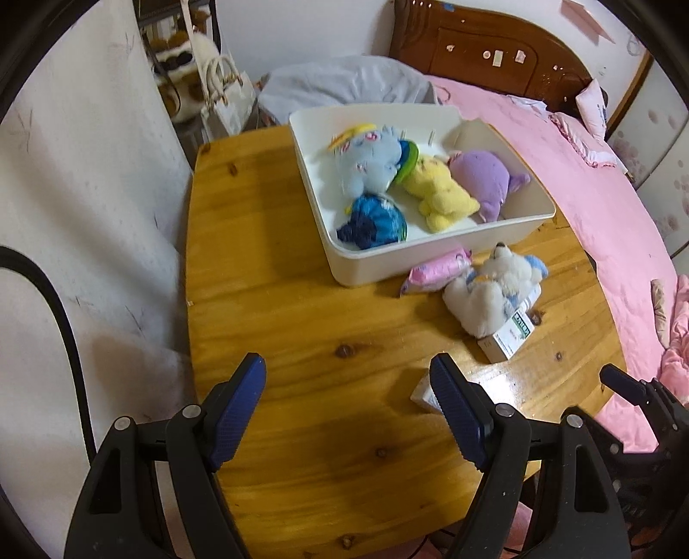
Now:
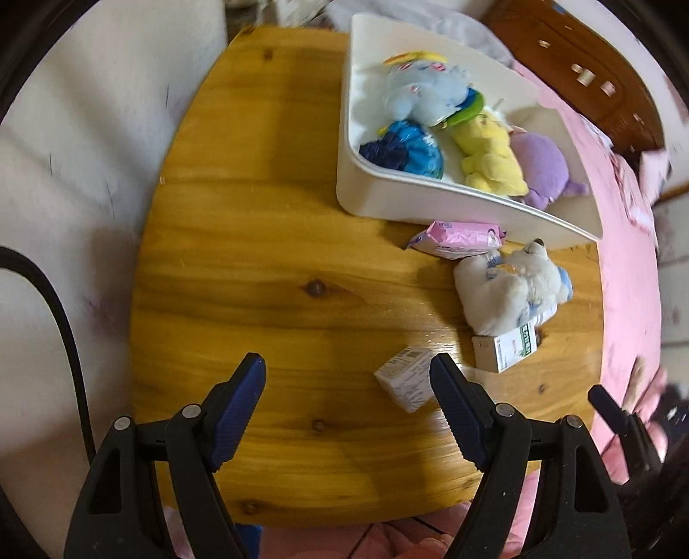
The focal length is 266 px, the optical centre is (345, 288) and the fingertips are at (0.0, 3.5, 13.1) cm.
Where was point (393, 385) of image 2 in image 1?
[426, 401]
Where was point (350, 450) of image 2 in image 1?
[414, 464]
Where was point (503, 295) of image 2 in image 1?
[482, 302]
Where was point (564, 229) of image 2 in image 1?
[517, 224]
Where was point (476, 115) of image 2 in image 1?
[415, 164]
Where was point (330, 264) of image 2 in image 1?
[348, 329]
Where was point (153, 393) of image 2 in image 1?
[238, 471]
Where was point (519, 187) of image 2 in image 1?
[471, 207]
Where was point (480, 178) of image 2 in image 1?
[437, 215]
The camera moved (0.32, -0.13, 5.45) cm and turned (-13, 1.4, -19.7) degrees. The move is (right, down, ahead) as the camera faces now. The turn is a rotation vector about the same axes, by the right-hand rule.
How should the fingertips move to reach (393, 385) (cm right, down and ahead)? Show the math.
Match in image 1: (426, 401)
Lens distortion: too large to triangulate
Depth by eye ≈ 16.2 cm
Right of the camera ≈ 3.1 cm
Down from the camera ≈ 6.3 cm
Offset = (right, down, depth) − fingertips = (3.1, 6.3, 16.2) − (0.0, 3.5, 13.1) = (3.1, 2.8, 3.1) cm
Between the fingers? no
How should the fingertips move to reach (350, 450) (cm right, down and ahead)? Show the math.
Match in image 1: (414, 464)
Lens distortion: too large to triangulate
Depth by eye ≈ 18.2 cm
Right of the camera ≈ 0.4 cm
Down from the camera ≈ 12.9 cm
Offset = (right, down, depth) − fingertips = (0.4, 12.9, 18.2) − (0.0, 3.5, 13.1) = (0.4, 9.4, 5.1) cm
Between the fingers? no
